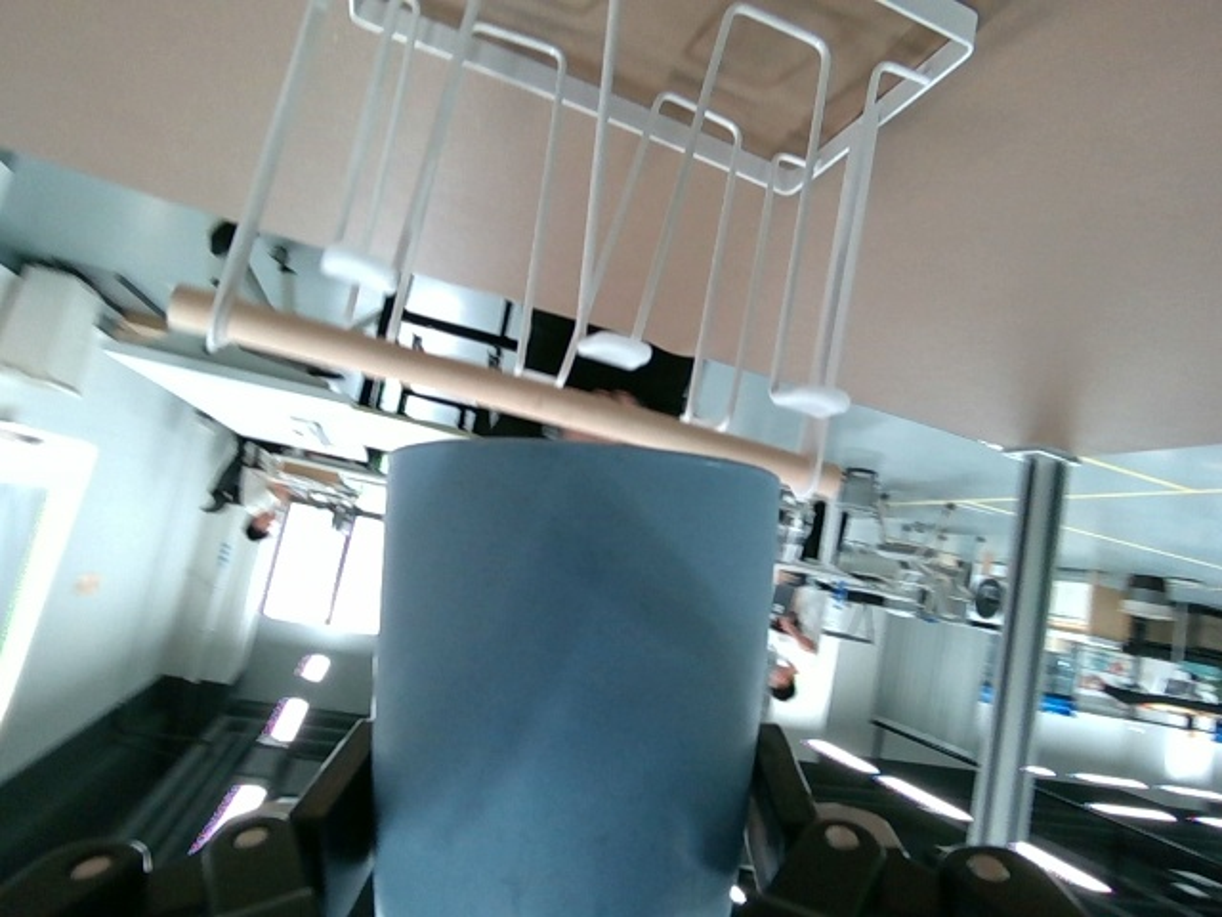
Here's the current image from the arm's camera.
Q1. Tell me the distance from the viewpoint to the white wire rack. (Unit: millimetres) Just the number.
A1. 369

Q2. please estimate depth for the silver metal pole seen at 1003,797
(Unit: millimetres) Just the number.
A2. 843

